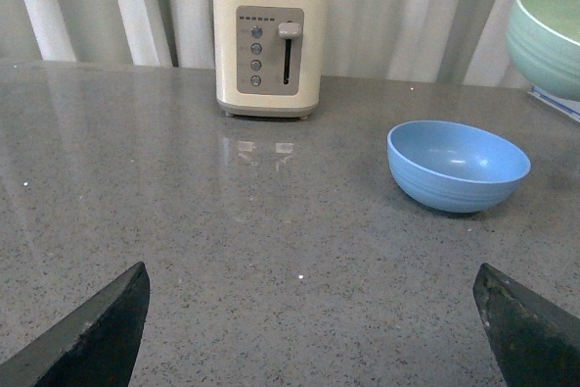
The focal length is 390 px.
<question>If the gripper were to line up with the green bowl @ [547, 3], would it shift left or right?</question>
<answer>Right.</answer>
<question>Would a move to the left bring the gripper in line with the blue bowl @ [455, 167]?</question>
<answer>No.</answer>
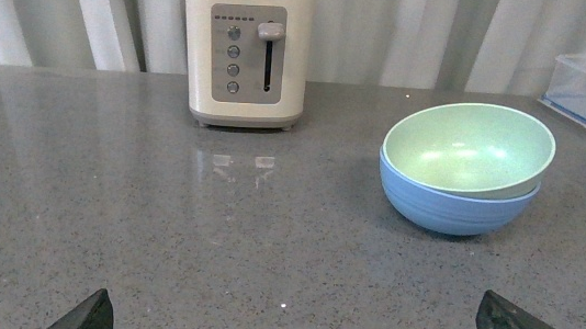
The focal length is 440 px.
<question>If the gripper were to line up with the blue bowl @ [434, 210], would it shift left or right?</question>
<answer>Right.</answer>
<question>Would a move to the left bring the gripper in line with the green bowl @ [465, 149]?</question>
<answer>No.</answer>
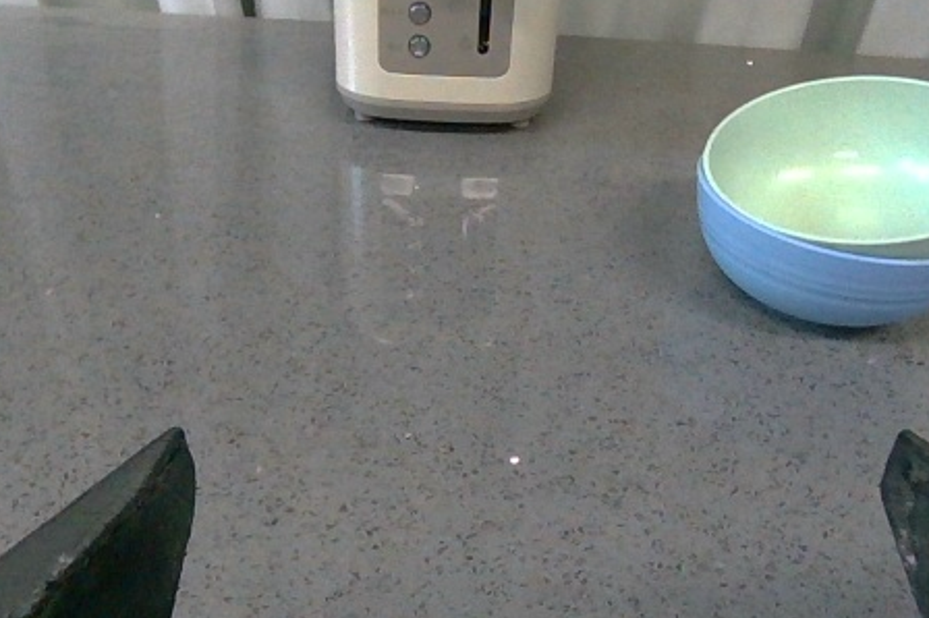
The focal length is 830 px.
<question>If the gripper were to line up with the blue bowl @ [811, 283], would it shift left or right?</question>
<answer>Right.</answer>
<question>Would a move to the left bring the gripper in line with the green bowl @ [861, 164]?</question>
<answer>No.</answer>
